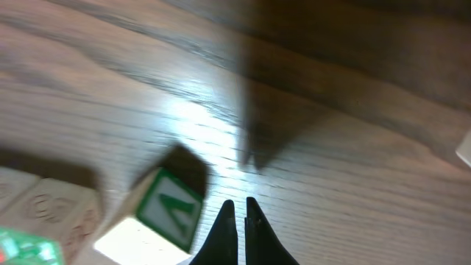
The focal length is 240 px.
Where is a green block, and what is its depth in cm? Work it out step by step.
Position in the image: (169, 209)
Edges: (146, 192), (196, 223)
Span in pixels = sqrt((196 - 146)^2 + (223 - 192)^2) = 59 px
Physical span ≈ 2.6 cm
Distance from the camera = focal length * physical span / span in pixels = 240 * 2.6 / 59 = 10.6 cm
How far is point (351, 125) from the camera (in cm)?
8.9
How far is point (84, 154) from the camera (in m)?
0.114
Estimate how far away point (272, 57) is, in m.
0.080
